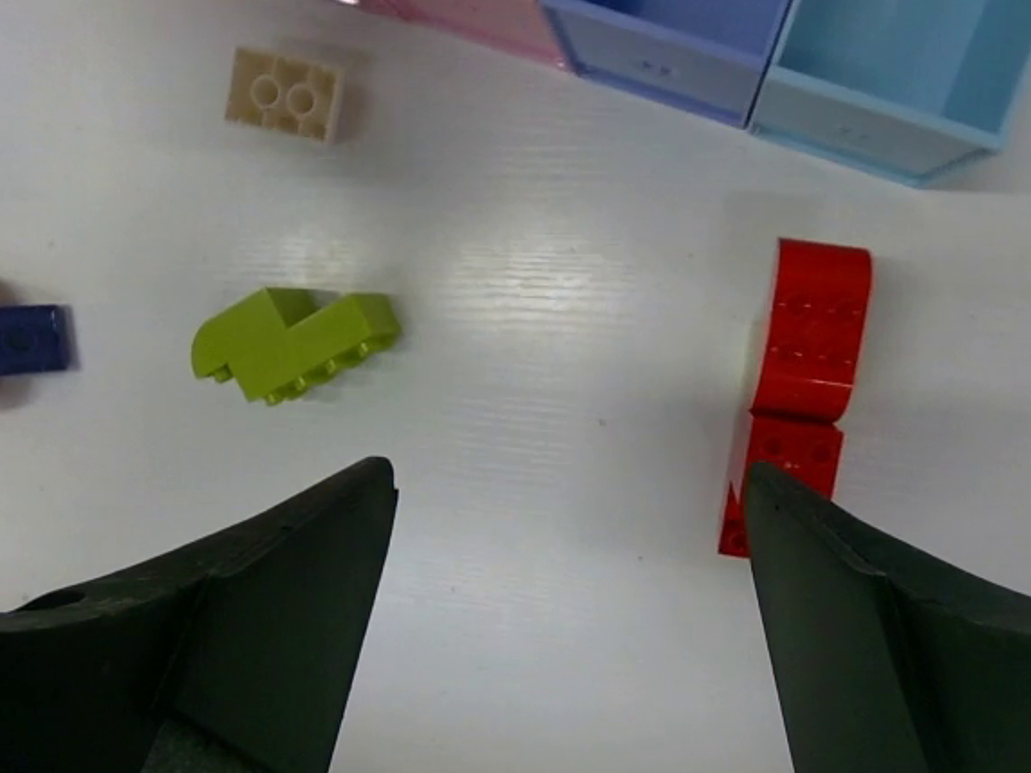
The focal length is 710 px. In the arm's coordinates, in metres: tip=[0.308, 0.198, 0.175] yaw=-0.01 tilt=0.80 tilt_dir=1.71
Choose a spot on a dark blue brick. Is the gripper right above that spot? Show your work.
Dark blue brick: pixel (33, 336)
Spot straight below the gripper: (639, 399)
Error right in the picture ≈ -0.278 m
Error up in the picture ≈ 0.027 m
Picture right, in the arm's axes = (cos(yaw), sin(yaw)) = (cos(-0.01), sin(-0.01)) = (1.000, -0.010)
Picture up, in the arm's axes = (-sin(yaw), cos(yaw)) = (0.010, 1.000)
Move = error right × picture right + error up × picture up = -0.278 × (1.000, -0.010) + 0.027 × (0.010, 1.000) = (-0.278, 0.030) m
New position = tip + move = (0.308, 0.198) + (-0.278, 0.030) = (0.030, 0.228) m
Distance to move = √((-0.278)² + 0.030²) = 0.280 m
Lined up (within 0.02 m)? 0.280 ≥ 0.02, so no
